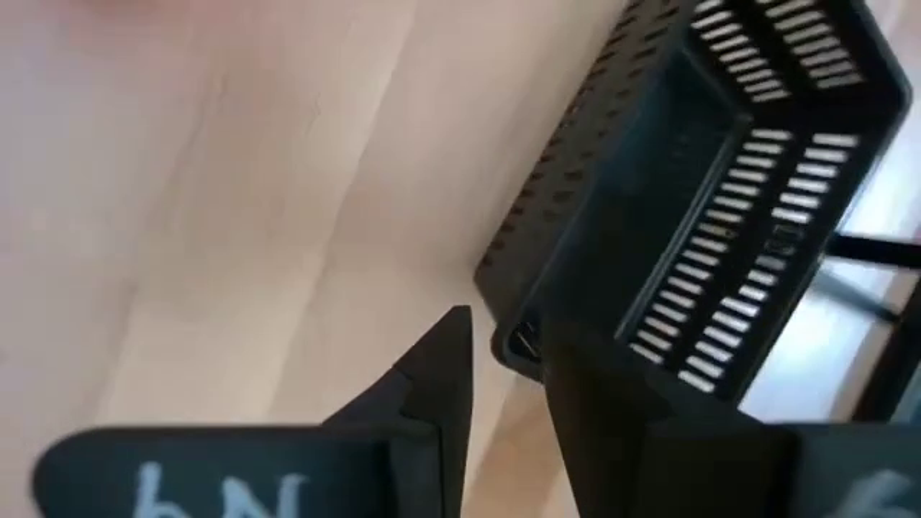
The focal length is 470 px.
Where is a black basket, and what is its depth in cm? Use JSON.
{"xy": [724, 134], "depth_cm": 20.9}
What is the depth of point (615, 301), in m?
0.21
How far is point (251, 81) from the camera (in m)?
0.13
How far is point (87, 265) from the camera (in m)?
0.13
